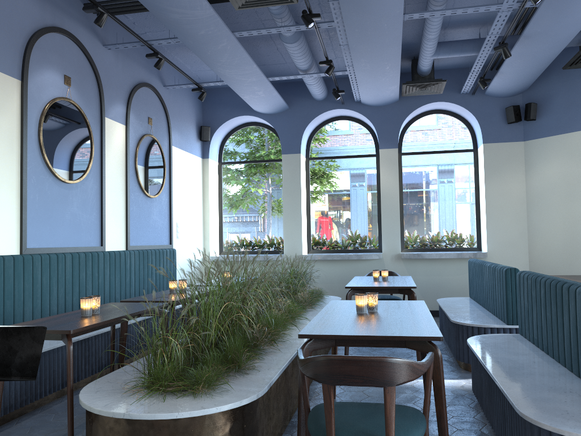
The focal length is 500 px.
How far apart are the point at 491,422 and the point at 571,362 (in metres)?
0.60

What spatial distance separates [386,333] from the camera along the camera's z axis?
2.49 m

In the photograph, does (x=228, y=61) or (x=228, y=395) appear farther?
(x=228, y=61)

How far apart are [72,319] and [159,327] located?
84 cm

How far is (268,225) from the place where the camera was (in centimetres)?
897

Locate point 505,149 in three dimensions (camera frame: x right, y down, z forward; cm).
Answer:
(332, -106, 776)

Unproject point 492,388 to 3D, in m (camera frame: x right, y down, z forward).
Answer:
(1.19, 1.00, 2.96)

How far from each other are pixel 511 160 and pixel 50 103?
6.41m

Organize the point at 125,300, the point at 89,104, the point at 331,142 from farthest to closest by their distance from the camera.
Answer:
1. the point at 331,142
2. the point at 89,104
3. the point at 125,300

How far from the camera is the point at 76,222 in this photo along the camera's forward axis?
518cm

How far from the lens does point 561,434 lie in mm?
2001

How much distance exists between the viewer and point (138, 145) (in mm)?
6445

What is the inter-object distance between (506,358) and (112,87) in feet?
16.5

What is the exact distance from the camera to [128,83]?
6.29 m

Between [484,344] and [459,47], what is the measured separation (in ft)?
13.9

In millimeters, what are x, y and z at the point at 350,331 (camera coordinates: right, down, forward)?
(308, 577, 2566)

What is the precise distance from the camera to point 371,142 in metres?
8.67

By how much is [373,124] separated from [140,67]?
3686mm

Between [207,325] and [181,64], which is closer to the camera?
[207,325]

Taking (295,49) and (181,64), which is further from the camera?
(181,64)

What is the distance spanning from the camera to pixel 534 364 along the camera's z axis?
3023 millimetres

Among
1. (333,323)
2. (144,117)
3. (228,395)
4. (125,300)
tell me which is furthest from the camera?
(144,117)

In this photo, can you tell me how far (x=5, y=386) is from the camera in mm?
3427
